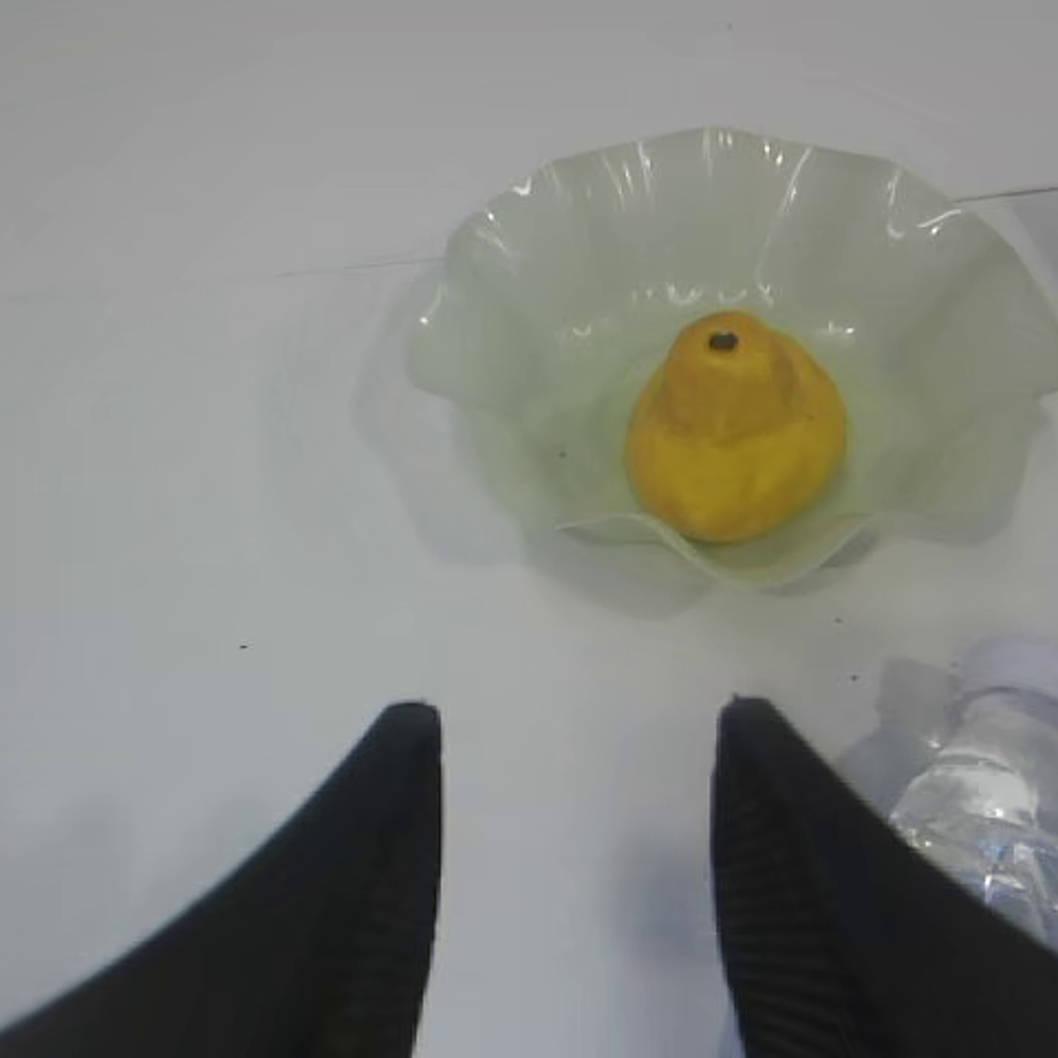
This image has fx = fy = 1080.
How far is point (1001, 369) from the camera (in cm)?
37.2
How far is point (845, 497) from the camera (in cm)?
38.8
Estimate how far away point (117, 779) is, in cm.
33.0
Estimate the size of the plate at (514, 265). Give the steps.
Real size ≈ 21.0 cm
Edge pixels: (449, 252), (1026, 464)
Apparent size = √((1026 − 449)² + (464 − 252)²) = 615 px
